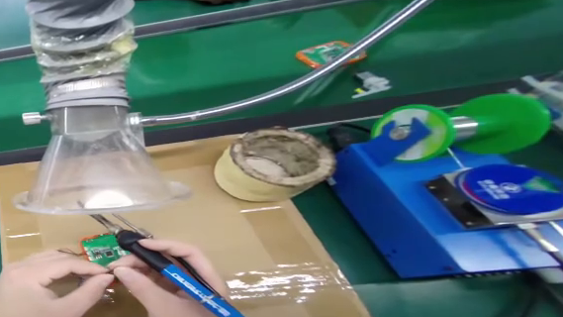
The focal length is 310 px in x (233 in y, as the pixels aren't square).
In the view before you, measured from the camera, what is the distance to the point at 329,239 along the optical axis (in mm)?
515

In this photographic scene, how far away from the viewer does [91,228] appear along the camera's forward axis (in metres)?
0.355

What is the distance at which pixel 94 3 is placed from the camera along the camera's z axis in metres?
0.213

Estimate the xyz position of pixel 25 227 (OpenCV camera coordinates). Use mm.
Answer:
(-255, 108, 318)

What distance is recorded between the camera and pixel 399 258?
48.5 centimetres

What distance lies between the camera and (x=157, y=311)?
9.78 inches

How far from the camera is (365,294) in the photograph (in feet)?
1.543

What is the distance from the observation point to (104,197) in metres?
0.279

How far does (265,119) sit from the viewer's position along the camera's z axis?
1.321 m

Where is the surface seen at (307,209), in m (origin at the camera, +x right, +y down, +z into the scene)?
(0.038, 0.084, 0.526)

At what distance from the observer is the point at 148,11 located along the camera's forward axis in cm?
75.8
